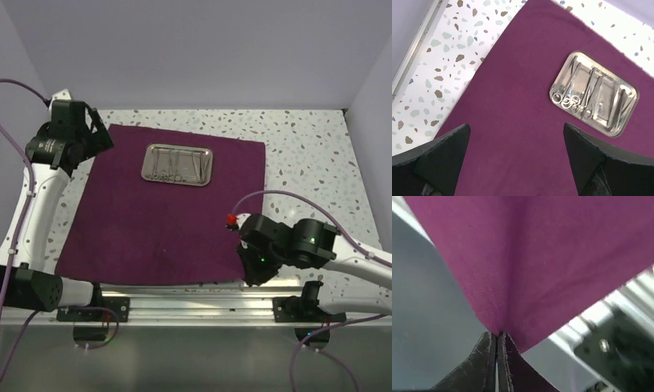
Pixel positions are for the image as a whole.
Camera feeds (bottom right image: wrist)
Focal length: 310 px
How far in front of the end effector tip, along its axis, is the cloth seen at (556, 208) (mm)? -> 126 millimetres
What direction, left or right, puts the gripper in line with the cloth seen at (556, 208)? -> right
